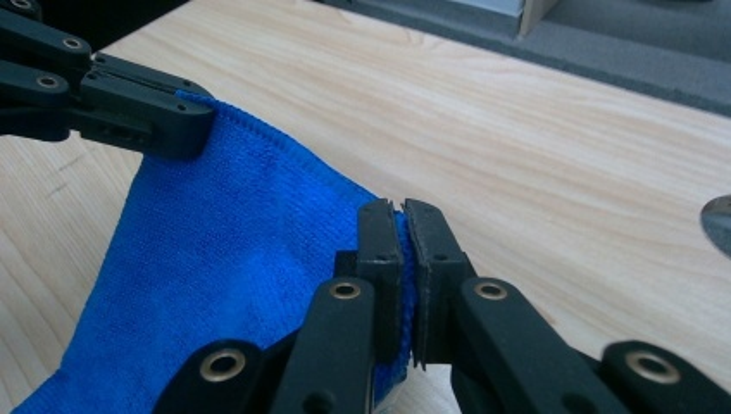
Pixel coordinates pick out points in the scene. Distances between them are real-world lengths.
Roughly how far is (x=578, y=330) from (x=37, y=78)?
22.8 cm

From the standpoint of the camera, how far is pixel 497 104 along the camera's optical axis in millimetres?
273

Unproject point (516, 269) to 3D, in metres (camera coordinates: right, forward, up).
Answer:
(0.079, 0.195, -0.033)

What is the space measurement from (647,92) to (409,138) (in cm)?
118.1

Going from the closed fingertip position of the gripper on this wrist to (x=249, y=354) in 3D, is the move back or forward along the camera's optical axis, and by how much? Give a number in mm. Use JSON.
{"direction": "back", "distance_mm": 55}

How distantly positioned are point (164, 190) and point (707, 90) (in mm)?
1435

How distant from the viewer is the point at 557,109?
0.861 ft

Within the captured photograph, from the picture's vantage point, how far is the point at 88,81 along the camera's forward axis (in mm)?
117

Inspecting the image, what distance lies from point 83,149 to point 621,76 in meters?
1.36

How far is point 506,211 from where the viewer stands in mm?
218

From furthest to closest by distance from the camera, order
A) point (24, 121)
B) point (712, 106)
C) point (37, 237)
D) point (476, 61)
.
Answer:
point (712, 106)
point (476, 61)
point (37, 237)
point (24, 121)

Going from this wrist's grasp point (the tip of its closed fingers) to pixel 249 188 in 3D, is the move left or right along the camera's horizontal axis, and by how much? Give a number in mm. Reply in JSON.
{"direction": "left", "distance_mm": 49}

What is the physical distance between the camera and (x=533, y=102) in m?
0.27

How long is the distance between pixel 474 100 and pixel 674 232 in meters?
0.15

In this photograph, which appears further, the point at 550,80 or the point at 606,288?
the point at 550,80

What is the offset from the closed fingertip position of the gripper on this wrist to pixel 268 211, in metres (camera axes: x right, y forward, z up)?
(-0.041, 0.014, 0.005)

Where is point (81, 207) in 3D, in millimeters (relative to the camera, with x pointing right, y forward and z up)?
(-199, 261, -1)

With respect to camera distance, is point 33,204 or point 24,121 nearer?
point 24,121

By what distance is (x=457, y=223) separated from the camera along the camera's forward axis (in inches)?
8.54

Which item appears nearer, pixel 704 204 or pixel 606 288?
pixel 606 288

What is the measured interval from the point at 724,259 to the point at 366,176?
19.4 centimetres

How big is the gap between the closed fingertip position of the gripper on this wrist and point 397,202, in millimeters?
120

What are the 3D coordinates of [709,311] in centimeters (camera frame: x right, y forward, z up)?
(15.9, 17.2, -4.8)

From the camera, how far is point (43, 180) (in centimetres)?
28.4

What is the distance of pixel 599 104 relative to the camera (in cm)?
26.0

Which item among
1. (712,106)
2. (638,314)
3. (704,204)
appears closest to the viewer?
(638,314)

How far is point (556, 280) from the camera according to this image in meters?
0.19
